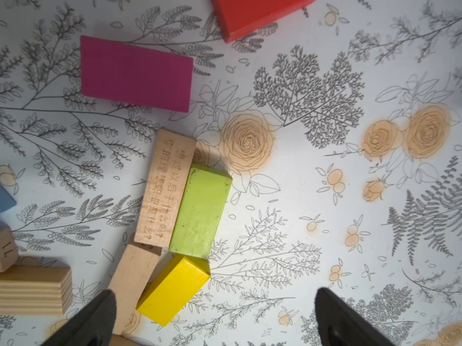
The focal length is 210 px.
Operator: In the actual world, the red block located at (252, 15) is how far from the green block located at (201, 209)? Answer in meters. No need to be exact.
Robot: 0.11 meters
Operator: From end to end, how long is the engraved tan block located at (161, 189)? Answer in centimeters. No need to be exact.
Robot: 8 centimeters
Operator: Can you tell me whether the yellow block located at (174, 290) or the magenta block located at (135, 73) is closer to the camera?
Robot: the magenta block
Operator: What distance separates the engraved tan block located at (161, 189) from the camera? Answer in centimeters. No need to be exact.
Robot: 13 centimeters
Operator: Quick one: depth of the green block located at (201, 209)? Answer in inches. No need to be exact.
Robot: 6 inches
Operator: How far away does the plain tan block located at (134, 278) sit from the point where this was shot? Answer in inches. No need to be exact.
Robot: 6 inches
